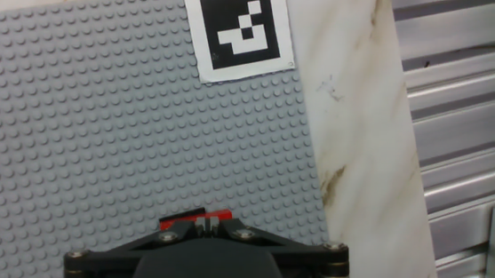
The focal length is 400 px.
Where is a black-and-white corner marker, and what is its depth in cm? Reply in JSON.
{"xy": [237, 10], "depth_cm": 27.9}
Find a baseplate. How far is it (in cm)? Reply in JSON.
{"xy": [87, 143], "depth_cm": 26.1}
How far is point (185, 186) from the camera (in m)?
0.276
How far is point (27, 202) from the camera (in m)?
0.256
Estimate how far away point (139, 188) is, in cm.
27.0
